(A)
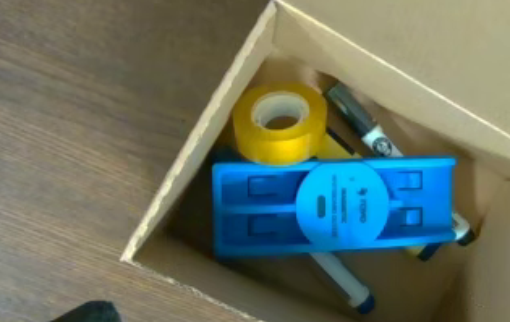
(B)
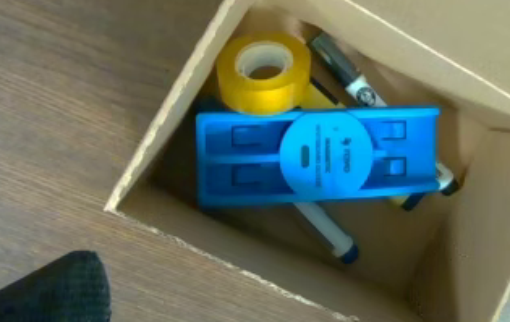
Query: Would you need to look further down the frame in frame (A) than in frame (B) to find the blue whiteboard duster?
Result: yes
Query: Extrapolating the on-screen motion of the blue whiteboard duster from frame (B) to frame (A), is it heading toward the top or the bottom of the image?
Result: the bottom
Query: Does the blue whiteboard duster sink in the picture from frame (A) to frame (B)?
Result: no
